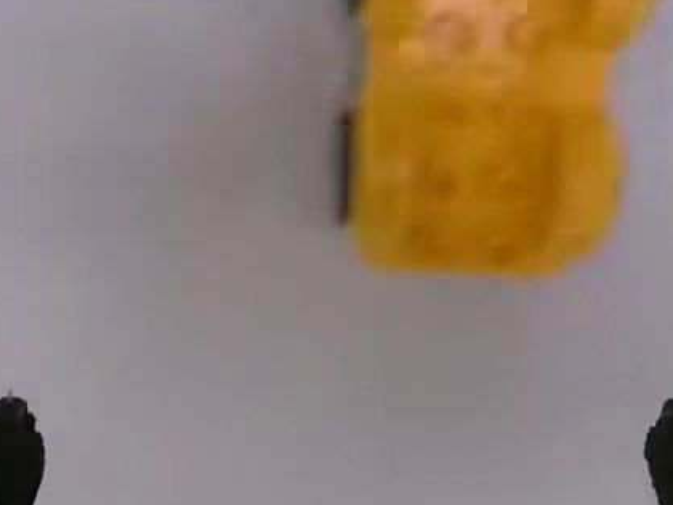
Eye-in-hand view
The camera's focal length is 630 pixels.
### Does the point at x=191, y=372 appear deeper in the image than the point at x=524, y=238?
yes

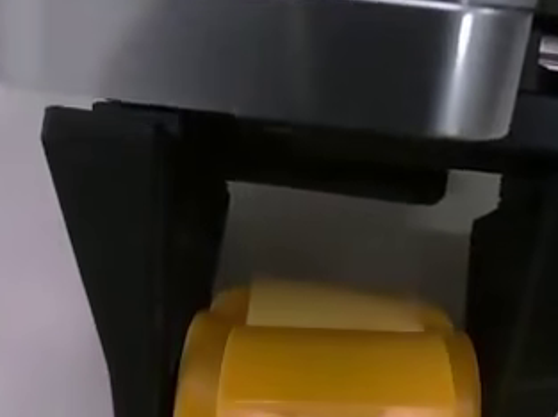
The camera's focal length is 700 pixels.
### Does the point at x=229, y=378 appear deeper in the image than the point at x=295, y=269?
no

